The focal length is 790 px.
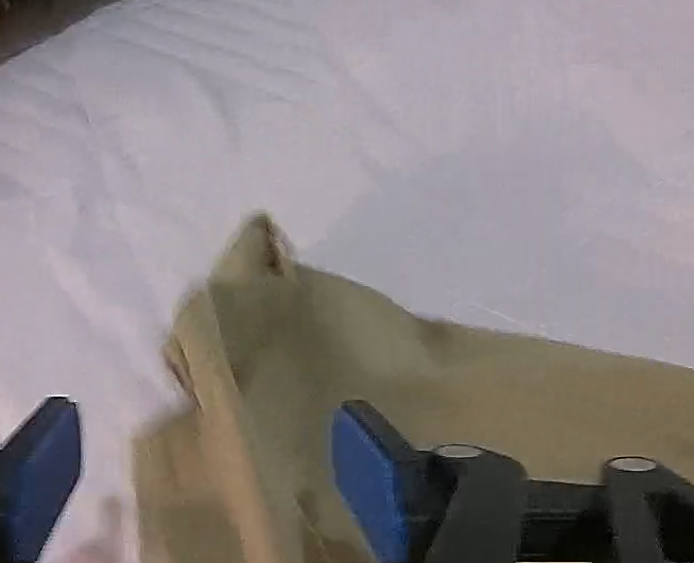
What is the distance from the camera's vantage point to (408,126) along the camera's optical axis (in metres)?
0.361

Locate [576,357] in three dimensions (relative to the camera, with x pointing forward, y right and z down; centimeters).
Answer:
(25.2, 7.5, 2.5)

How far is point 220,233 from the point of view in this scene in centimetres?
32.6

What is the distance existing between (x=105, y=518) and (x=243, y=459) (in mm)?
59

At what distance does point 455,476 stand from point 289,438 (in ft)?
0.438

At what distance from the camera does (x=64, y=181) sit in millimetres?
347

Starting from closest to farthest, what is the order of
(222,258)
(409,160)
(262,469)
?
(262,469)
(222,258)
(409,160)

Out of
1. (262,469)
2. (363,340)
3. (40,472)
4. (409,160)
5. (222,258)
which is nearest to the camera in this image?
(40,472)

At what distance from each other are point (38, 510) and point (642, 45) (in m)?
0.389

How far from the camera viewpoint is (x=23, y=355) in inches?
11.35

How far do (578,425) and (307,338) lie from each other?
0.091 m

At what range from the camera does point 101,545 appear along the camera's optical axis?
240mm

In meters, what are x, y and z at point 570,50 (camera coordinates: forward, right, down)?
(0.393, 0.120, -0.118)

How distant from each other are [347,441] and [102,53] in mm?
341

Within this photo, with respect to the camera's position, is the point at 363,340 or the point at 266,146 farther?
the point at 266,146

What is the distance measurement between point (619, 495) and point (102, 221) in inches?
11.06

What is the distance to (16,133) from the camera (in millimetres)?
371

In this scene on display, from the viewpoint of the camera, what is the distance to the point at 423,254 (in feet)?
1.031

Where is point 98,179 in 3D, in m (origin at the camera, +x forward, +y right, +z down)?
(0.348, -0.113, -0.046)

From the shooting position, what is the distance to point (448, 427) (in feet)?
0.776

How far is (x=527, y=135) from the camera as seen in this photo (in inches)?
13.93

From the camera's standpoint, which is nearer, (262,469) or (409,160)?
(262,469)

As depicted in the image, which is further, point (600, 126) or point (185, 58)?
point (185, 58)
